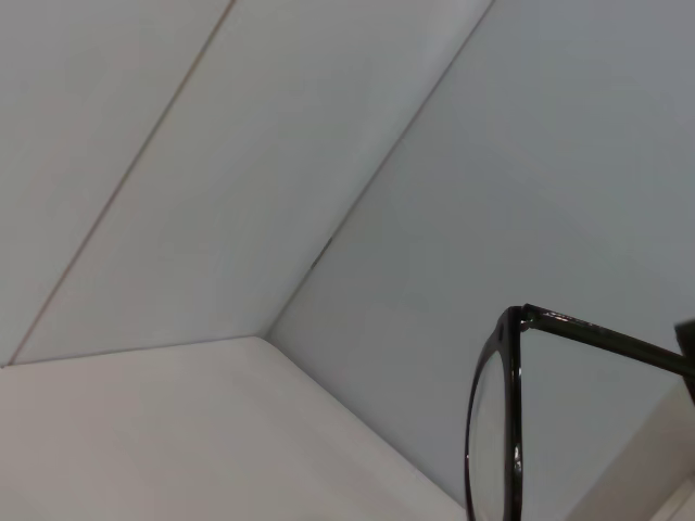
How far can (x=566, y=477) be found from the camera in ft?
2.190

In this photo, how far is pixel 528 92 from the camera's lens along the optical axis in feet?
2.241

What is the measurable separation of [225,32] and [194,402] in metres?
0.305

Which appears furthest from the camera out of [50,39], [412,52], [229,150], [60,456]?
[412,52]

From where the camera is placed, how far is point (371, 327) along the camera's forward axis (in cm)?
73.9

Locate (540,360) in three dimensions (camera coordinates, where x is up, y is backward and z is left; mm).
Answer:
(-100, -680, -204)

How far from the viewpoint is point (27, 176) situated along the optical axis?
1.146 ft

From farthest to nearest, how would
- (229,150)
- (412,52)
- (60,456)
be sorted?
(412,52) → (229,150) → (60,456)

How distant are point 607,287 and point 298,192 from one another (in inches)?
12.57

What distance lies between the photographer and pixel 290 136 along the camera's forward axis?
0.546 m

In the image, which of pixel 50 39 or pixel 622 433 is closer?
pixel 50 39

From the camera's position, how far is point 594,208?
0.663 m

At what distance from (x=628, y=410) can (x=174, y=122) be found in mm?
508

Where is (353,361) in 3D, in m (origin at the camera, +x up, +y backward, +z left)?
(-0.112, -0.747, -0.015)

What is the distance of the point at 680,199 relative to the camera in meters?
0.640

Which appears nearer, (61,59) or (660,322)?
(61,59)

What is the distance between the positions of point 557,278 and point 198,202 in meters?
0.377

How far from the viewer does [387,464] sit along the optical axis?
27.07 inches

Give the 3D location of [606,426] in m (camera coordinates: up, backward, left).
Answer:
(-0.161, -0.659, -0.262)

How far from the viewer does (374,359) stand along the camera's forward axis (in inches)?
29.08

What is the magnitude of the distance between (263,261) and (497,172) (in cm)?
26.1

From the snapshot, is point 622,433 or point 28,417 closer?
point 28,417

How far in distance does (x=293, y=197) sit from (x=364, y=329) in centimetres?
19.6
